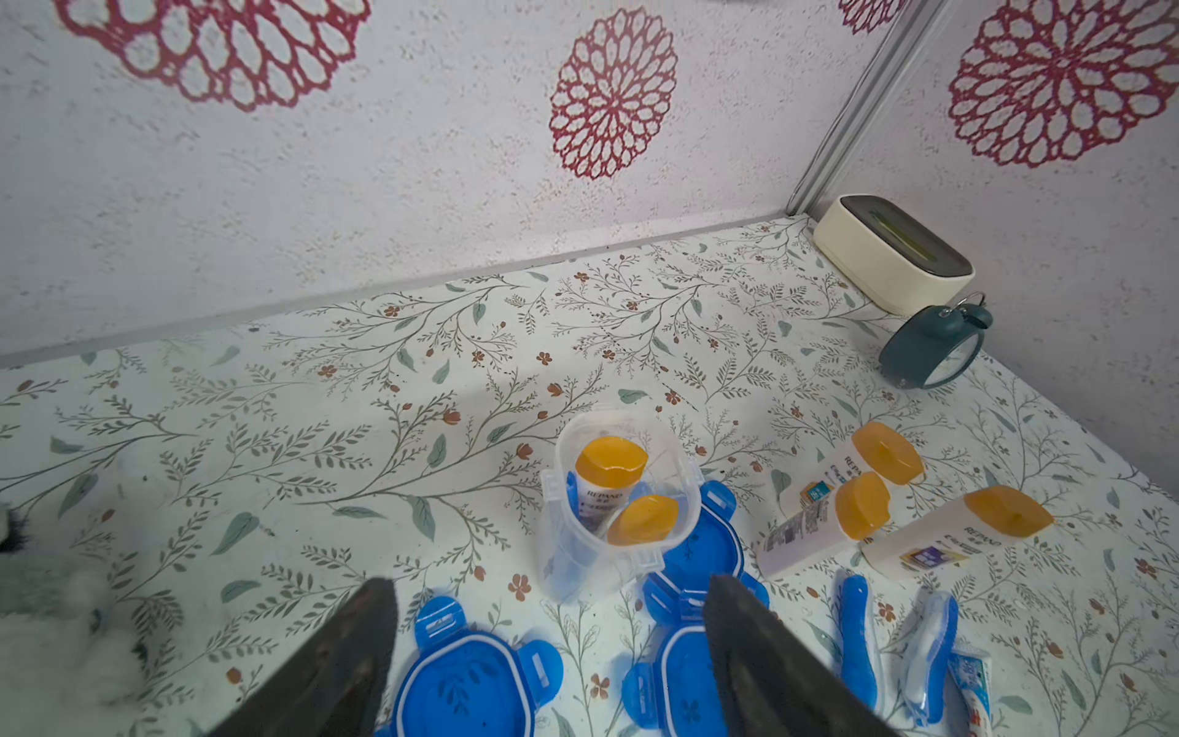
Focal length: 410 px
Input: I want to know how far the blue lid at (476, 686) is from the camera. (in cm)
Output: Roughly 26.5 centimetres.
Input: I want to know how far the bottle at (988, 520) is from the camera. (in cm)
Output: Roughly 28.5 centimetres.
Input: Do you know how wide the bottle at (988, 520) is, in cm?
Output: It's about 4.3 centimetres across.
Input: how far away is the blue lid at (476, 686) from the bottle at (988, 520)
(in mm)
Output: Around 363 millimetres, point to point.
